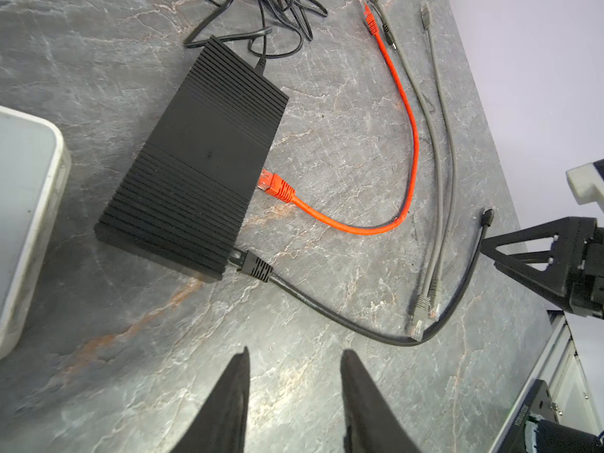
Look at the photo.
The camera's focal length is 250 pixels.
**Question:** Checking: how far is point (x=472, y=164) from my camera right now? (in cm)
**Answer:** Depth: 44.4 cm.

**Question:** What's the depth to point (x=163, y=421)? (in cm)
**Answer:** Approximately 13.6 cm.

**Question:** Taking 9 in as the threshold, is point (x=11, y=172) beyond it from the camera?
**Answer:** No.

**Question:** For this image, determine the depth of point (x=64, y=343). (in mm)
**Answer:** Roughly 119 mm from the viewpoint.

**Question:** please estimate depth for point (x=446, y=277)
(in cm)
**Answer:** Point (x=446, y=277) sits about 32.7 cm away.

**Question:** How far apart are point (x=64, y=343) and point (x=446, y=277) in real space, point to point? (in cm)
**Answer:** Straight line: 35.9 cm.

